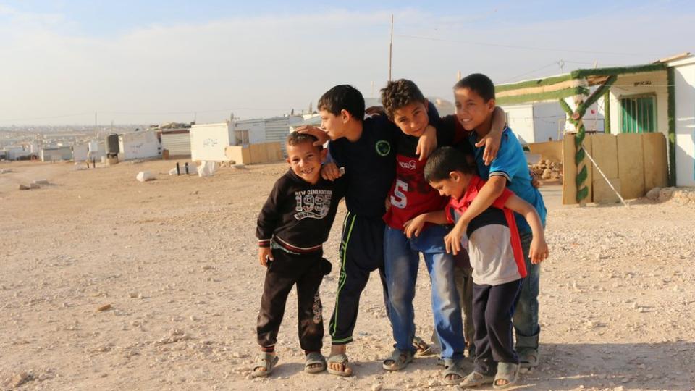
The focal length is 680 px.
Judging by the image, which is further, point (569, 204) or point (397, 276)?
point (569, 204)

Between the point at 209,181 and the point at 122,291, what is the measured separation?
19645 millimetres

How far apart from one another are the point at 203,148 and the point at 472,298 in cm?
4076

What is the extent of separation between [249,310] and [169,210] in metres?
10.5

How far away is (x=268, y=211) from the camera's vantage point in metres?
4.13

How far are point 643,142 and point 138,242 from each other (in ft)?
32.1

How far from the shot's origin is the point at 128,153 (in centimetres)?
5384

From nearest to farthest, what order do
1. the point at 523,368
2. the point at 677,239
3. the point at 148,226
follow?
the point at 523,368 < the point at 677,239 < the point at 148,226

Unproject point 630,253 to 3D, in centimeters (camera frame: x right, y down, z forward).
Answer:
(304, 63, 732)

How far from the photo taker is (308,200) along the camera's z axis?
4.13 meters

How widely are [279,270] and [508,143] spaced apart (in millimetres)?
1569

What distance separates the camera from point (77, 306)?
6121 mm

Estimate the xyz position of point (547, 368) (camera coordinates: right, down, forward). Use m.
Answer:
(1.17, 1.02, 4.00)

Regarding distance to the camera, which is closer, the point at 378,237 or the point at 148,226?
the point at 378,237

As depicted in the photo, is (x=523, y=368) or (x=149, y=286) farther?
(x=149, y=286)

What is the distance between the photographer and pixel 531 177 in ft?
13.1

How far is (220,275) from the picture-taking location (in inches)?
287

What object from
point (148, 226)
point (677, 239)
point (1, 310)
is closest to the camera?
point (1, 310)

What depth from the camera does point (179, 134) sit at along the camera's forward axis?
57.2 m

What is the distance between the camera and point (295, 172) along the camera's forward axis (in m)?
4.12

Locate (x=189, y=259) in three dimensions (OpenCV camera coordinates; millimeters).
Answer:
(-1925, 780, 8289)

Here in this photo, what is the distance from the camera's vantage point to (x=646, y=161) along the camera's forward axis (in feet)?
44.5

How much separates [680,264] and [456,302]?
3.90 meters
